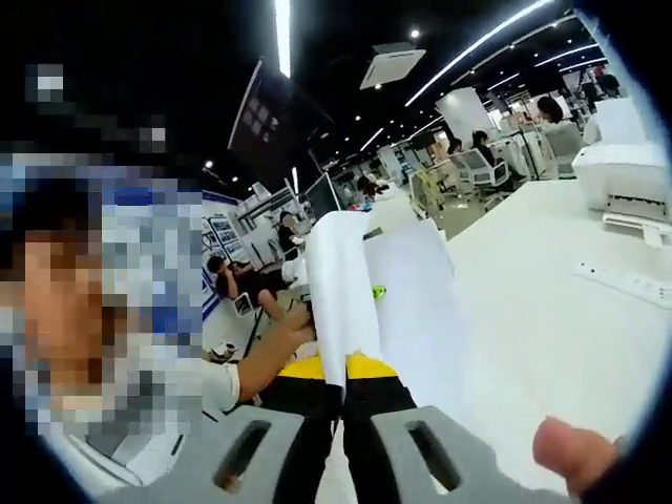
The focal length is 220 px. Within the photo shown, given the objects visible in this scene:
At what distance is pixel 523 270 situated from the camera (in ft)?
1.265

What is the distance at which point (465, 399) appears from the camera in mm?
237

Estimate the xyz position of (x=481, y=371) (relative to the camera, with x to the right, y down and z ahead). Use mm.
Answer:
(235, 186, 264)

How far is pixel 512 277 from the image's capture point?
1.294 feet

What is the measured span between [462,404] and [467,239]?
0.605m

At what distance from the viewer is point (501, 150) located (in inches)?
92.11

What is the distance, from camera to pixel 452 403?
24.5 centimetres

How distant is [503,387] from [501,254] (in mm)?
409

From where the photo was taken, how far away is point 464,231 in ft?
2.506

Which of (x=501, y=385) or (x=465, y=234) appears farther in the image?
(x=465, y=234)

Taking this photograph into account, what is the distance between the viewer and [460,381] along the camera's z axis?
27.3 cm

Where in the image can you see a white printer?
(625,173)

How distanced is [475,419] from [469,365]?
10.6 centimetres

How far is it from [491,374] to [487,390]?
0.097 ft

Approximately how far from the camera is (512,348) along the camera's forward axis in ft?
0.840

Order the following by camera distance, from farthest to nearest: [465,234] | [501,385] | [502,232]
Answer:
[465,234] > [502,232] > [501,385]

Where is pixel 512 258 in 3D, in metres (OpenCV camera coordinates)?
(0.466, 0.008, 0.445)
